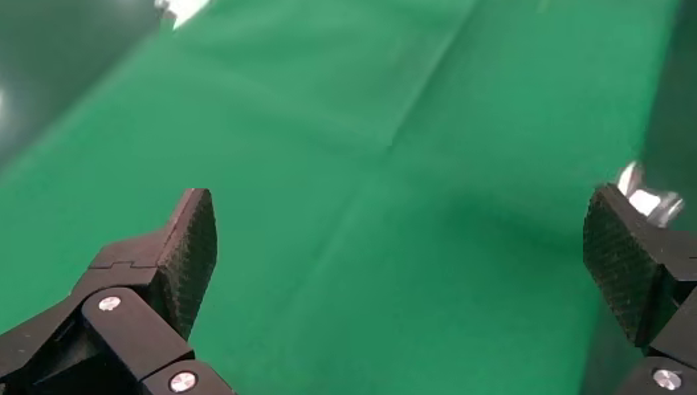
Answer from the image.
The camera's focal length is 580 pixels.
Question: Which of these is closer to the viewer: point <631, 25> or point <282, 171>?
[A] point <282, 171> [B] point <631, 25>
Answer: [A] point <282, 171>

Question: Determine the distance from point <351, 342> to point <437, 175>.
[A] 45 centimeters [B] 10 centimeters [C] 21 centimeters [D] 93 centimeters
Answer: [C] 21 centimeters

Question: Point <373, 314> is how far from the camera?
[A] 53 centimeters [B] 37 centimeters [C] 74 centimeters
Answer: [A] 53 centimeters

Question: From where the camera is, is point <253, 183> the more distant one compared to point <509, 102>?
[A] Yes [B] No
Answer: [B] No

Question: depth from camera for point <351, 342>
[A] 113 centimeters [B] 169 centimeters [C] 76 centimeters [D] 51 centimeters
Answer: [D] 51 centimeters

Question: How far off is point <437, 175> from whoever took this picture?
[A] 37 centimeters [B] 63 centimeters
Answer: [B] 63 centimeters

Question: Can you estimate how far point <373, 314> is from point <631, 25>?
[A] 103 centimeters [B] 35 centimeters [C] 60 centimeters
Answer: [C] 60 centimeters

